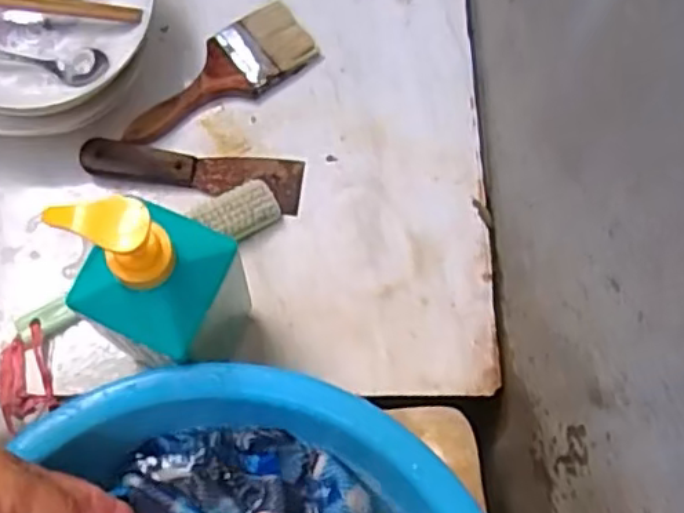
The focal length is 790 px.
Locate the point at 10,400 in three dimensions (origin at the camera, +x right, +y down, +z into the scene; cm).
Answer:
(-25.8, 11.2, 60.2)

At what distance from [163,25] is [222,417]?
1.293 feet

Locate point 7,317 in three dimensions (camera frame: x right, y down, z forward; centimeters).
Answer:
(-26.8, 4.9, 62.0)

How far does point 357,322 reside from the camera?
646 mm

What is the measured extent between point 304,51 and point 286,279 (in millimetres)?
205

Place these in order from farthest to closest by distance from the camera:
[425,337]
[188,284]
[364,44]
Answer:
[364,44] → [425,337] → [188,284]

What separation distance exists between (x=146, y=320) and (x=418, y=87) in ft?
1.188

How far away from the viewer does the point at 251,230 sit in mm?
647

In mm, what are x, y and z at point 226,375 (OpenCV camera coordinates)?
(-68, 71, 464)

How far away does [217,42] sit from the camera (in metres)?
0.684

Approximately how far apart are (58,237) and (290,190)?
0.196m

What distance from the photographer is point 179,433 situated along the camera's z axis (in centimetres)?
49.2

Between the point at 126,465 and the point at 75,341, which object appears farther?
the point at 75,341

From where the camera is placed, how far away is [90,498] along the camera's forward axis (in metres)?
0.443

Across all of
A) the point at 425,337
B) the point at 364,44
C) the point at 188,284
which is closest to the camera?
the point at 188,284

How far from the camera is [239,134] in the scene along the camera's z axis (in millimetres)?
680

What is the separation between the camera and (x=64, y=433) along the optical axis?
451 mm

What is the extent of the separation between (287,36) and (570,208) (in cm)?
34.1

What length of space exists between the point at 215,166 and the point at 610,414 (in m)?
0.394

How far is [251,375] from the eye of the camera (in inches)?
18.30

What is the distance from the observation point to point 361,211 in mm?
667
